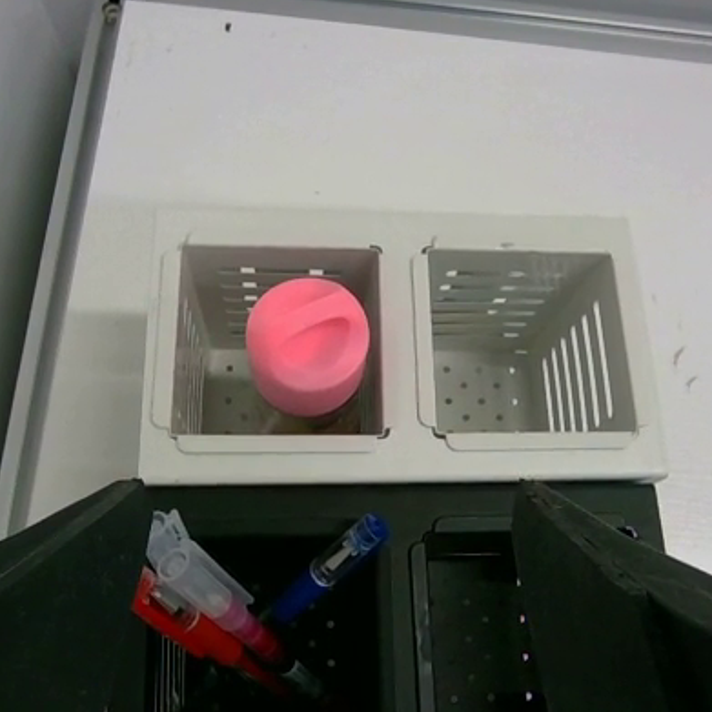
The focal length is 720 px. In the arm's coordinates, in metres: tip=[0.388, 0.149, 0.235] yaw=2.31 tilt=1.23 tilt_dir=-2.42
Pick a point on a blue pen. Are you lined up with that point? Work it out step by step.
Blue pen: pixel (335, 563)
Spot straight below the gripper: (321, 567)
Offset right in the picture: about 0.005 m
Offset up in the picture: about 0.001 m
Picture right, in the arm's axes = (cos(yaw), sin(yaw)) = (cos(2.31), sin(2.31)) = (-0.674, 0.739)
Picture up, in the arm's axes = (-sin(yaw), cos(yaw)) = (-0.739, -0.674)
Move = offset right * picture right + offset up * picture up = 0.005 * (-0.674, 0.739) + 0.001 * (-0.739, -0.674) = (-0.004, 0.003) m
New position = tip + move = (0.388, 0.149) + (-0.004, 0.003) = (0.384, 0.152) m
Distance to move = sqrt((-0.004)^2 + 0.003^2) = 0.005 m
Lined up (within 0.02 m)? 0.005 < 0.02, so yes
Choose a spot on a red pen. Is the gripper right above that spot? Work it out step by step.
Red pen: pixel (195, 632)
Spot straight below the gripper: (321, 567)
Offset right in the picture: about -0.041 m
Offset up in the picture: about -0.021 m
Picture right, in the arm's axes = (cos(yaw), sin(yaw)) = (cos(2.31), sin(2.31)) = (-0.674, 0.739)
Picture up, in the arm's axes = (-sin(yaw), cos(yaw)) = (-0.739, -0.674)
Move = offset right * picture right + offset up * picture up = -0.041 * (-0.674, 0.739) + (-0.021) * (-0.739, -0.674) = (0.043, -0.016) m
New position = tip + move = (0.388, 0.149) + (0.043, -0.016) = (0.431, 0.133) m
Distance to move = sqrt(0.043^2 + (-0.016)^2) = 0.046 m
Lined up (within 0.02 m)? 0.046 >= 0.02, so no
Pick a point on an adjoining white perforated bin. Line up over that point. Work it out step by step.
Adjoining white perforated bin: pixel (401, 450)
Spot straight below the gripper: (321, 567)
Offset right in the picture: about 0.027 m
Offset up in the picture: about 0.039 m
Picture right, in the arm's axes = (cos(yaw), sin(yaw)) = (cos(2.31), sin(2.31)) = (-0.674, 0.739)
Picture up, in the arm's axes = (-sin(yaw), cos(yaw)) = (-0.739, -0.674)
Move = offset right * picture right + offset up * picture up = 0.027 * (-0.674, 0.739) + 0.039 * (-0.739, -0.674) = (-0.047, -0.006) m
New position = tip + move = (0.388, 0.149) + (-0.047, -0.006) = (0.341, 0.143) m
Distance to move = sqrt((-0.047)^2 + (-0.006)^2) = 0.047 m
Lined up already (within 0.02 m)? 0.047 >= 0.02, so no
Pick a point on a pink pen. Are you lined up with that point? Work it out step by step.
Pink pen: pixel (203, 590)
Spot straight below the gripper: (321, 567)
Offset right in the picture: about -0.038 m
Offset up in the picture: about -0.009 m
Picture right, in the arm's axes = (cos(yaw), sin(yaw)) = (cos(2.31), sin(2.31)) = (-0.674, 0.739)
Picture up, in the arm's axes = (-sin(yaw), cos(yaw)) = (-0.739, -0.674)
Move = offset right * picture right + offset up * picture up = -0.038 * (-0.674, 0.739) + (-0.009) * (-0.739, -0.674) = (0.032, -0.022) m
New position = tip + move = (0.388, 0.149) + (0.032, -0.022) = (0.420, 0.127) m
Distance to move = sqrt(0.032^2 + (-0.022)^2) = 0.039 m
Lined up (within 0.02 m)? 0.039 >= 0.02, so no
